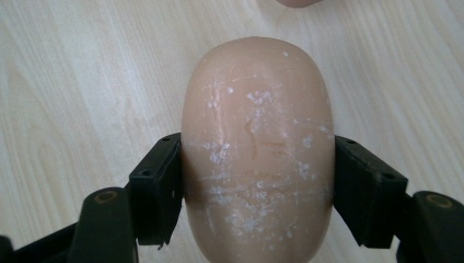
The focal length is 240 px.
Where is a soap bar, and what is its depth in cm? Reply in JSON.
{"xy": [258, 143], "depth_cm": 7.0}
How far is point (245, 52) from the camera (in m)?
0.078
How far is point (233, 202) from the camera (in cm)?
7.2
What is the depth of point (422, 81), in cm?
15.8
